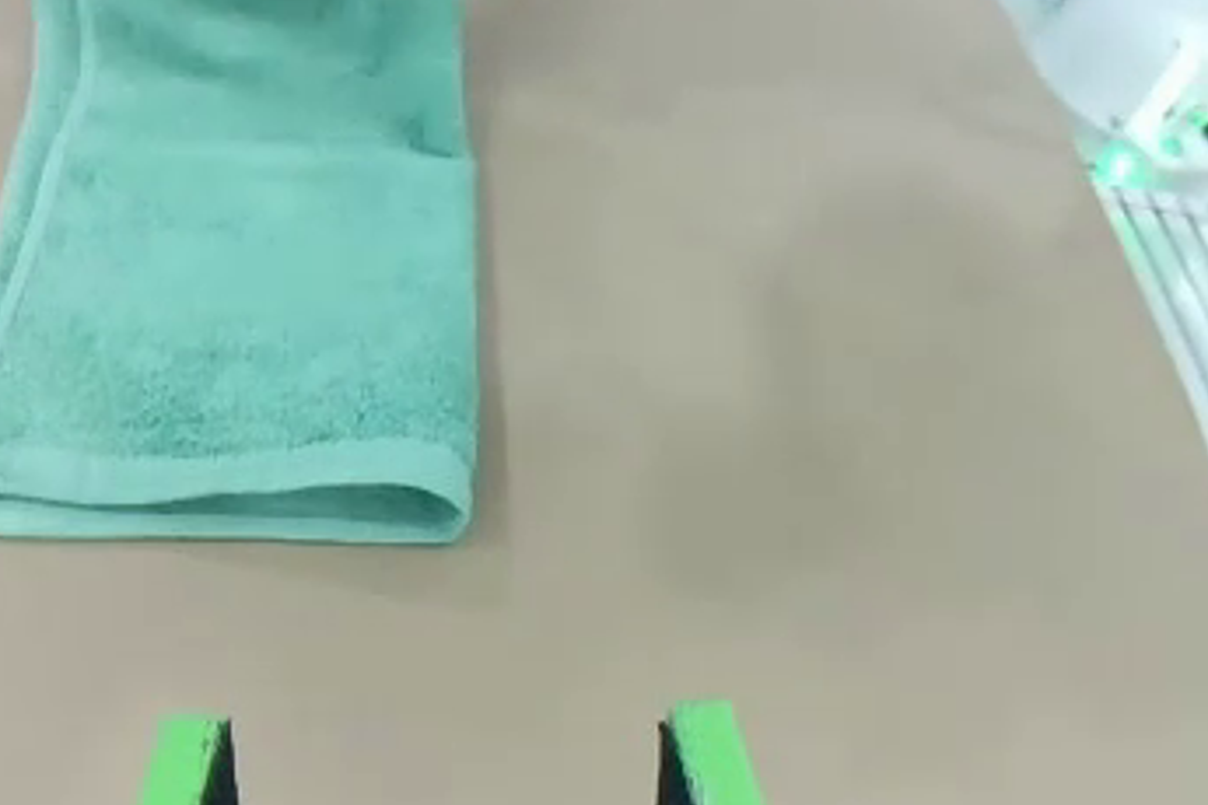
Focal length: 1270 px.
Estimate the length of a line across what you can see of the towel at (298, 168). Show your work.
Actual span ≈ 17.7 cm
Opposite edges: (12, 165), (471, 171)
Span in the image = √((471 − 12)² + (171 − 165)²) = 459 px
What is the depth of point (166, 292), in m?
0.440
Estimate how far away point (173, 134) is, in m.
0.481
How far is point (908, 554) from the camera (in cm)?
40.8
